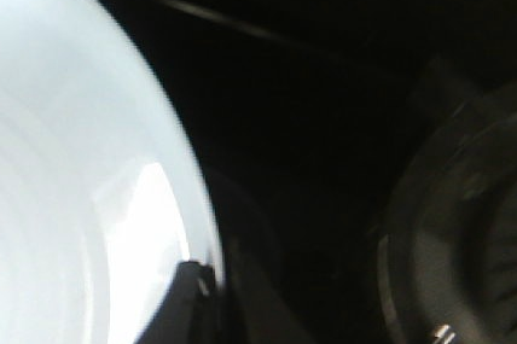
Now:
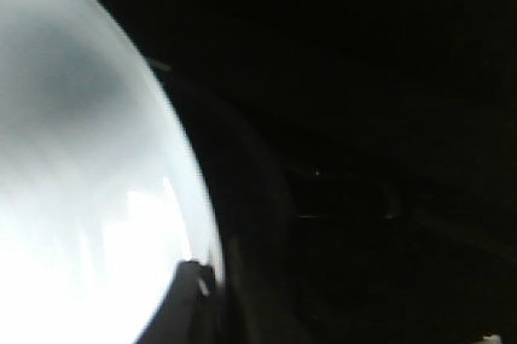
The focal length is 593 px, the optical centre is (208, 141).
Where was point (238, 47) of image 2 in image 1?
hidden
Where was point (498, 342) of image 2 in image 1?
out of view
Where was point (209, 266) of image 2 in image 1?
on the gripper
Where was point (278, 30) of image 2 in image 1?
hidden
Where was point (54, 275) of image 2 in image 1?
out of view
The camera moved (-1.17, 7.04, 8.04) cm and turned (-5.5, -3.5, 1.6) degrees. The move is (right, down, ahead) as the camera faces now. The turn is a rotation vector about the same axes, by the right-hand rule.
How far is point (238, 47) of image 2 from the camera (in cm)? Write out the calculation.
Same point in image 1: hidden, so can't triangulate
Depth by eye ≈ 20.1 cm
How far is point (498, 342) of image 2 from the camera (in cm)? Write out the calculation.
Same point in image 1: out of view, so can't triangulate
Depth by eye ≈ 17.8 cm
